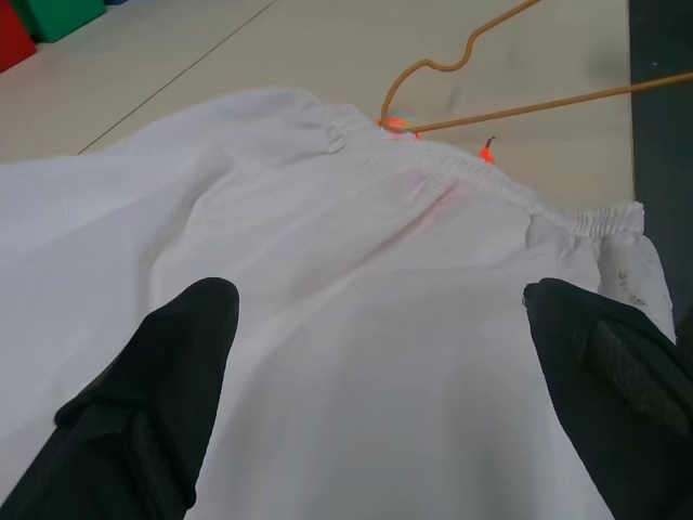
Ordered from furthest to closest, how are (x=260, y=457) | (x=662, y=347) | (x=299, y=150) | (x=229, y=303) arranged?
1. (x=299, y=150)
2. (x=260, y=457)
3. (x=229, y=303)
4. (x=662, y=347)

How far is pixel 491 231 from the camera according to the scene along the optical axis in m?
0.224

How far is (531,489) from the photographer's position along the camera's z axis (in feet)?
0.434

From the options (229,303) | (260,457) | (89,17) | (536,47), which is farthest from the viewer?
(89,17)

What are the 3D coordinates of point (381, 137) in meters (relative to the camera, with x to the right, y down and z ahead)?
(0.024, -0.080, 0.273)

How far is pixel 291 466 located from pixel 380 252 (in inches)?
4.27

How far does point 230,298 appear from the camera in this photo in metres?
0.098

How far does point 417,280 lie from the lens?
0.664ft

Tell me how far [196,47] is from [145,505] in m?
0.496

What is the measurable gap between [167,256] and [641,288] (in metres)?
0.223

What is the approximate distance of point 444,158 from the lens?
25.2 centimetres

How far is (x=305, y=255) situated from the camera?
0.215m

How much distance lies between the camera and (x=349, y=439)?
0.497 ft

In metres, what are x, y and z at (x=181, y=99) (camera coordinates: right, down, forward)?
(-0.145, -0.145, 0.377)

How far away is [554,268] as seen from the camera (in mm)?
203

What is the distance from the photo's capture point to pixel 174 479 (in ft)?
0.216

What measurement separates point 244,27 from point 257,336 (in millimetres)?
432

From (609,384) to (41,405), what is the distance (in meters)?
0.197

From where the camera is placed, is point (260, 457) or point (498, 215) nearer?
point (260, 457)

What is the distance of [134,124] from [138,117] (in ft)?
0.034

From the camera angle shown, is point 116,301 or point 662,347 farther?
point 116,301

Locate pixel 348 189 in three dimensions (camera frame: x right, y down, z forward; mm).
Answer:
(2, -42, 248)

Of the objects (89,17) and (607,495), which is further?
(89,17)
